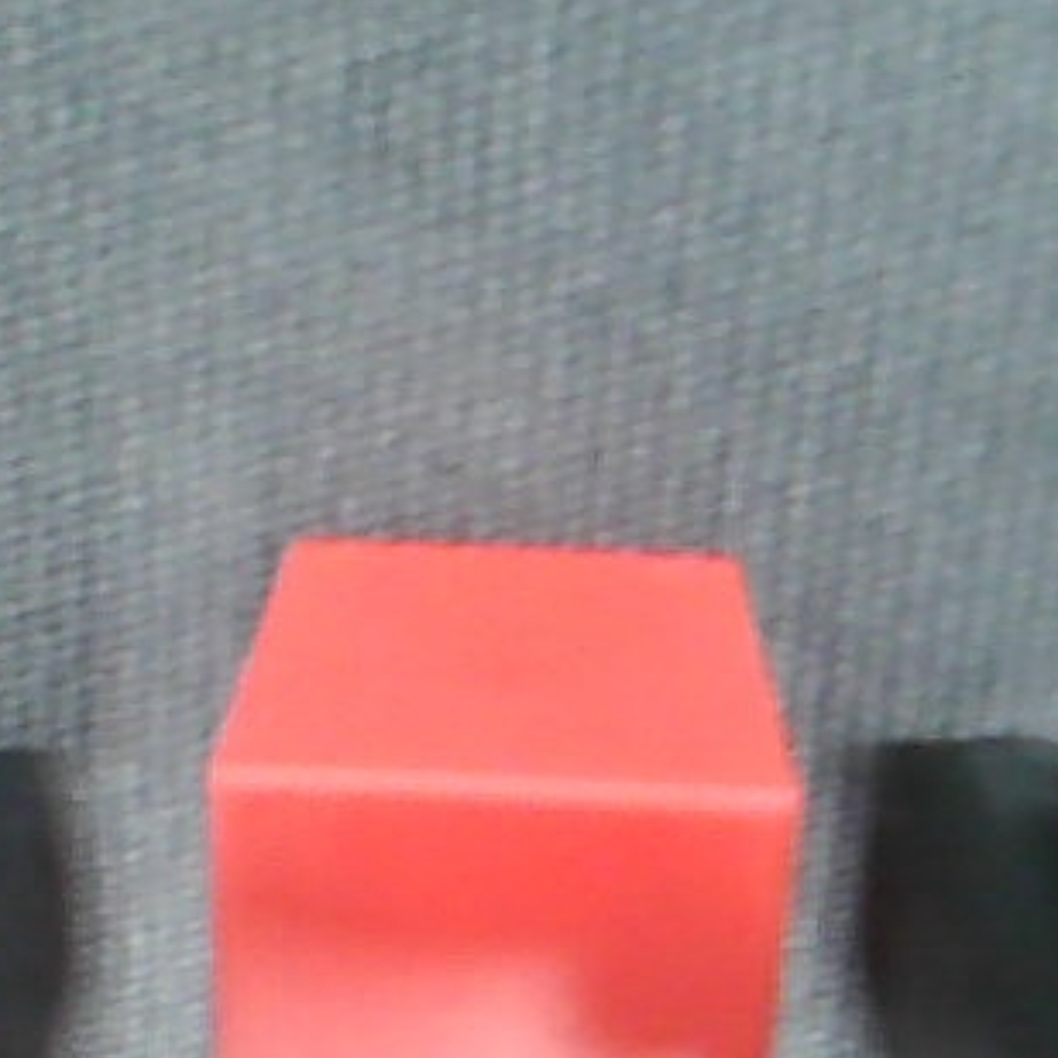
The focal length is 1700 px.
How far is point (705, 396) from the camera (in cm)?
12.2
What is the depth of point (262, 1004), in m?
0.101
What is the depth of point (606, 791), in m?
0.096
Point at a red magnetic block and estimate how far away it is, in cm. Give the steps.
Pixel: (503, 781)
Opposite edges: (215, 884), (784, 916)
Apparent span = √((784 − 215)² + (916 − 884)²) = 570 px
Real span ≈ 3.3 cm
Distance from the camera = focal length × real span / apparent span = 1700 × 3.3 / 570 = 9.8 cm
